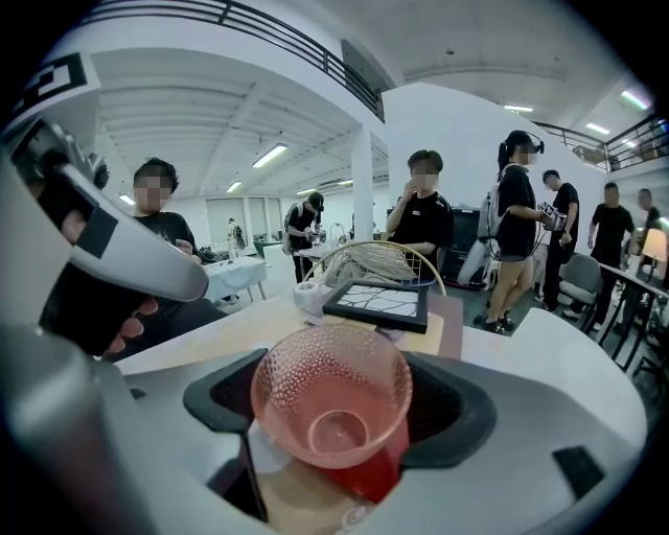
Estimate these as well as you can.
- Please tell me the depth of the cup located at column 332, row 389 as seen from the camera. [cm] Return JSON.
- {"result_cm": 9.6}
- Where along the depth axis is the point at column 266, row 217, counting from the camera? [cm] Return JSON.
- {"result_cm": 481.3}
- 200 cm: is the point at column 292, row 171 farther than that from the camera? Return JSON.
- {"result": true}
